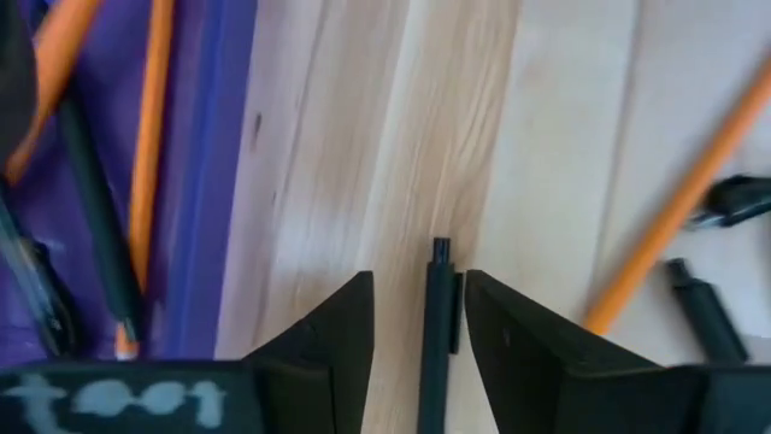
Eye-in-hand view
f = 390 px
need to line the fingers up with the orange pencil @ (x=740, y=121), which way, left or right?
The orange pencil @ (x=740, y=121) lies to the gripper's right.
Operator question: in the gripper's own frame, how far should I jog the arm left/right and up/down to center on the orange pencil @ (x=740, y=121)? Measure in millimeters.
To center the orange pencil @ (x=740, y=121) on the tool axis, the gripper moves 117 millimeters right and 41 millimeters up.
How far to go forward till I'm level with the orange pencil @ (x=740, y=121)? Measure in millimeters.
The approach depth from the fingertips to the orange pencil @ (x=740, y=121) is about 48 millimeters.
